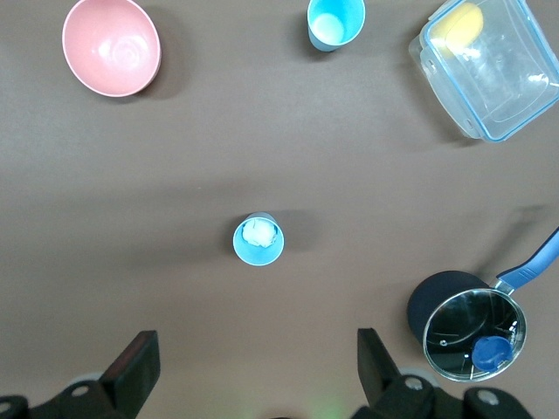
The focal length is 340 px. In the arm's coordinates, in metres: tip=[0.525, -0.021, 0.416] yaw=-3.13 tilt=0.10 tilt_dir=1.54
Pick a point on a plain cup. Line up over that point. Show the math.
Plain cup: at (253, 255)
Going straight down, the gripper lands at: (273, 194)
Offset right in the image: about -0.033 m
Offset up in the image: about -0.092 m
Image right, in the arm's axes = (cos(yaw), sin(yaw)) = (cos(-3.13), sin(-3.13)) = (-1.000, -0.012)
Image up, in the arm's axes = (-sin(yaw), cos(yaw)) = (0.012, -1.000)
Move = offset right * image right + offset up * image up = -0.033 * (-1.000, -0.012) + (-0.092) * (0.012, -1.000) = (0.032, 0.092) m
New position = tip + move = (0.525, -0.021) + (0.032, 0.092) = (0.557, 0.071) m
Distance to move = sqrt(0.032^2 + 0.092^2) = 0.097 m
Lined up already (within 0.02 m)? 0.097 >= 0.02, so no
